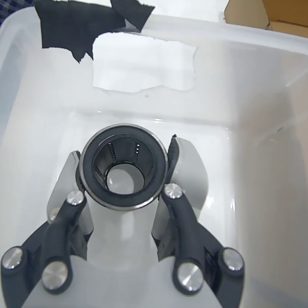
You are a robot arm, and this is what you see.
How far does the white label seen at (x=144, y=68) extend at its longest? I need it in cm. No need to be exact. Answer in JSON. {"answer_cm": 7}
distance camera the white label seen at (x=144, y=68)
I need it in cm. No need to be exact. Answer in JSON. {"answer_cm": 13}
